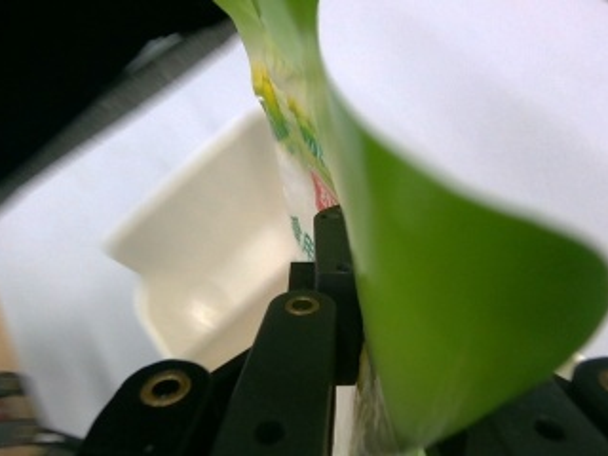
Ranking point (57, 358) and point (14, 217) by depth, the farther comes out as point (14, 217).
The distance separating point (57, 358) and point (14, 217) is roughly 5.6 inches.
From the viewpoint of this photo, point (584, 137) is 10.1 inches away.
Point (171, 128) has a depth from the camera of 14.1 inches.
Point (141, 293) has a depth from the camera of 9.5 inches.
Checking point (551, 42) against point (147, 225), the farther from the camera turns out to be point (551, 42).
